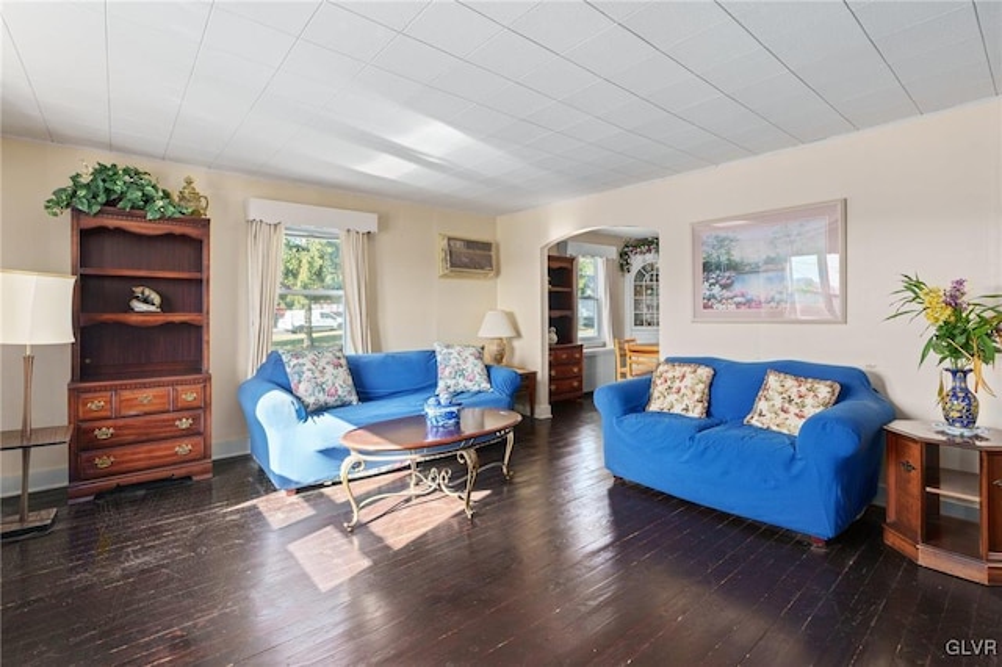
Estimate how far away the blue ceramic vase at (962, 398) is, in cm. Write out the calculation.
Endpoints: (959, 368), (959, 429)
True size ~ 31.4 cm
Size in pixels = 429 - 368 = 61 px
Focal length ~ 480 px
Depth = focal length * true size / size in pixels = 480 * 31.4 / 61 = 247.1 cm
